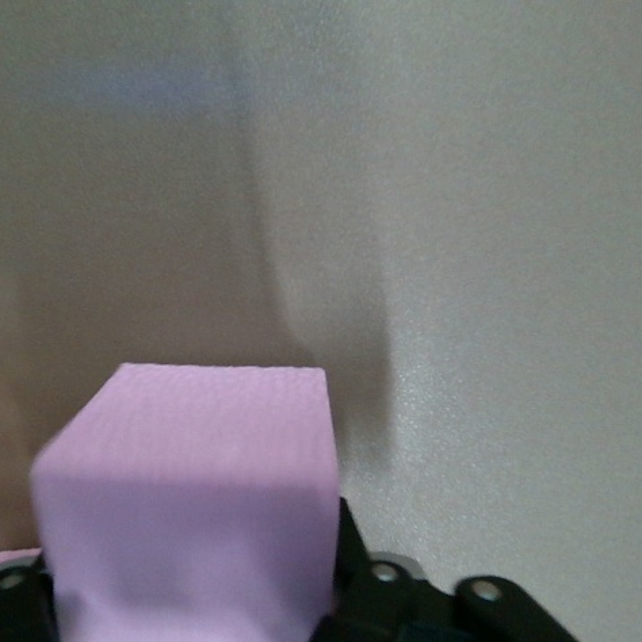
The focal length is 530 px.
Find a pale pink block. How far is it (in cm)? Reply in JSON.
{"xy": [184, 493], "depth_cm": 10.3}
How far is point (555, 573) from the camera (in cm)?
16.6
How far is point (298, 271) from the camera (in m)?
0.15
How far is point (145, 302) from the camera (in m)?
0.16
